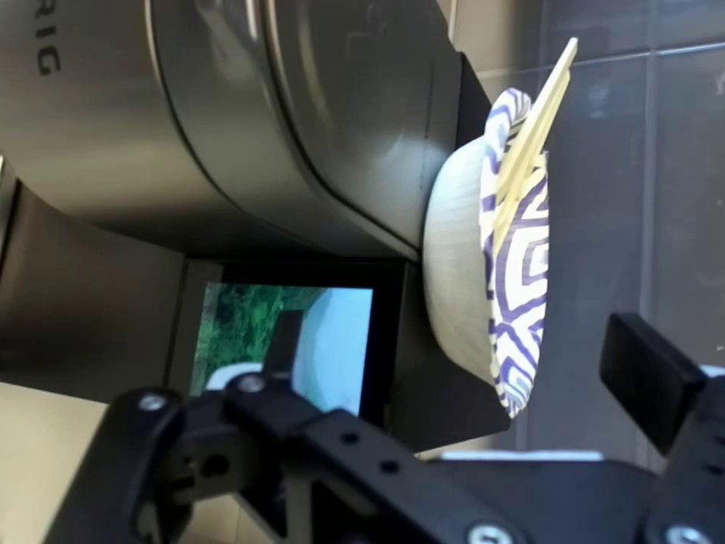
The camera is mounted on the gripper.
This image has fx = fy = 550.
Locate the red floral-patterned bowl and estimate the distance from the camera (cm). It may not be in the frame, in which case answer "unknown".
unknown
Does the bowl lie beyond 9 centimeters of the camera? It may not be in the frame, in which case answer "unknown".
Yes
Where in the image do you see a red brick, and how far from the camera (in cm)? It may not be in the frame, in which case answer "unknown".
unknown
